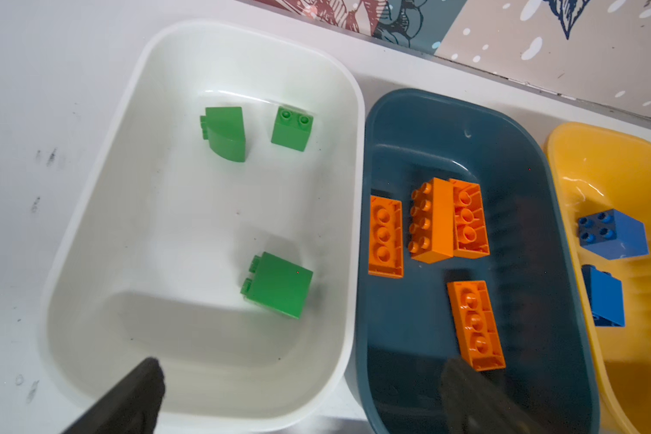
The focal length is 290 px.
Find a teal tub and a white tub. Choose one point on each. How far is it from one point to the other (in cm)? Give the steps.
Teal tub: pixel (525, 318), depth ≈ 23.4 cm
White tub: pixel (179, 228), depth ≈ 22.9 cm
Offset in the image plane ≈ 28.4 cm
Depth offset = 23.4 - 22.9 = 0.5 cm
Total distance = sqrt(offset in the image plane^2 + depth offset^2) = sqrt(28.4^2 + 0.5^2) = 28.4 cm
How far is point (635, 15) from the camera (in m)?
0.327
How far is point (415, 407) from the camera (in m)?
0.218
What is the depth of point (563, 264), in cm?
21.6
